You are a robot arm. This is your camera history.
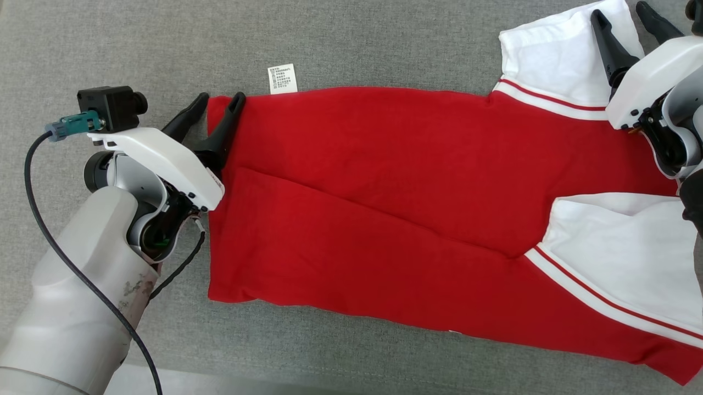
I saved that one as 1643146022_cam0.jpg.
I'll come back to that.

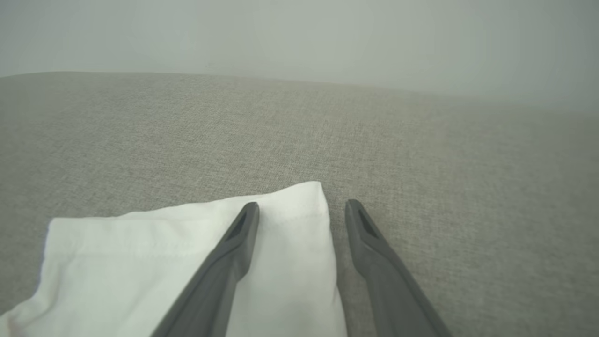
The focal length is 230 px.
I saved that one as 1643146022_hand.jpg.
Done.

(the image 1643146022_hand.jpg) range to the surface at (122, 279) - 105mm
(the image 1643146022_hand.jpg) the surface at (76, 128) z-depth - 193mm
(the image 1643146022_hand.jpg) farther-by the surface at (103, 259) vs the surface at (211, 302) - 42mm
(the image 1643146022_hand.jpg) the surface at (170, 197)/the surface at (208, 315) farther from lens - the surface at (170, 197)
